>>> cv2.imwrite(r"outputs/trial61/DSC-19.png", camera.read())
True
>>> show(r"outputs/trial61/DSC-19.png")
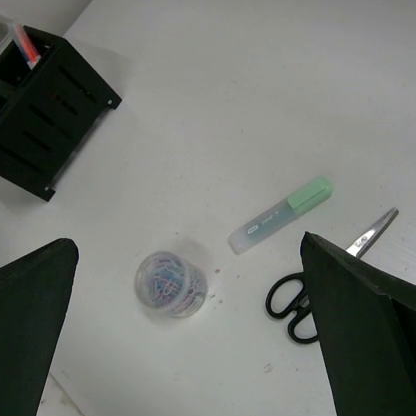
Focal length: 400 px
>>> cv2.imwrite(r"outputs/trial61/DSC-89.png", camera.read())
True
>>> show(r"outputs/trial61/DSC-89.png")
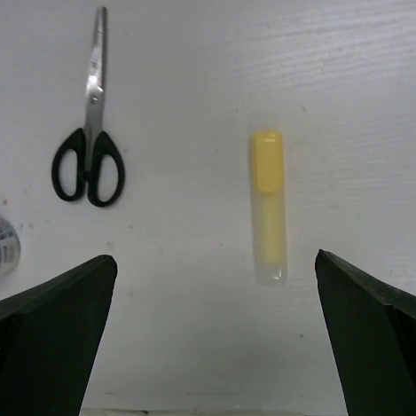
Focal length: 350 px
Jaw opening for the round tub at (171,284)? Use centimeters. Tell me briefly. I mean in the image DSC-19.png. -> The physical width of the round tub at (171,284) comes out to 7.6 centimetres.
